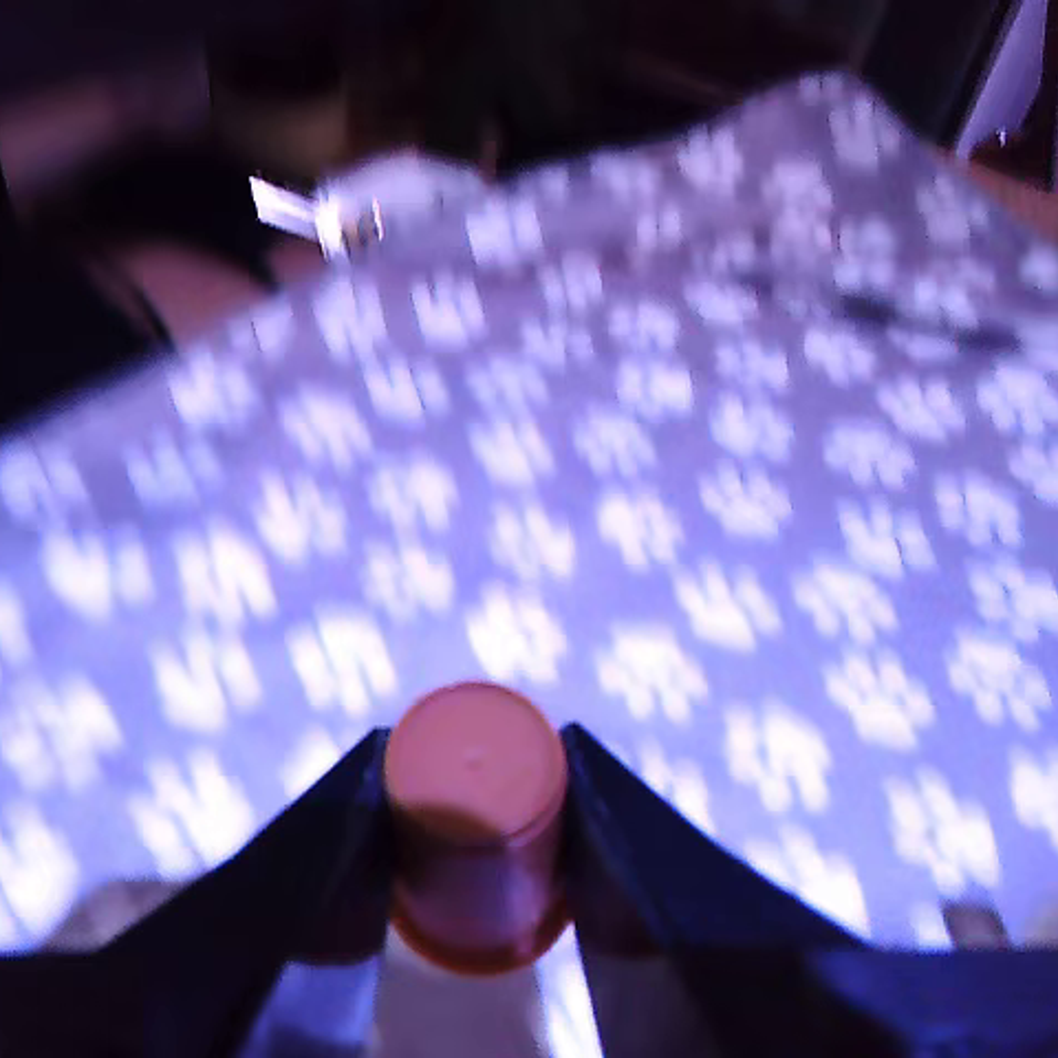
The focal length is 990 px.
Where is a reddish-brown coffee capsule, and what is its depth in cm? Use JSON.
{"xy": [477, 765], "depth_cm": 10.6}
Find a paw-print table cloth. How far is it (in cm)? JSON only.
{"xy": [717, 441], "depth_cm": 39.2}
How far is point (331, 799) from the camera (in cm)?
10.6
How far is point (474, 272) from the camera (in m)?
0.427
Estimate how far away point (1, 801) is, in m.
0.275
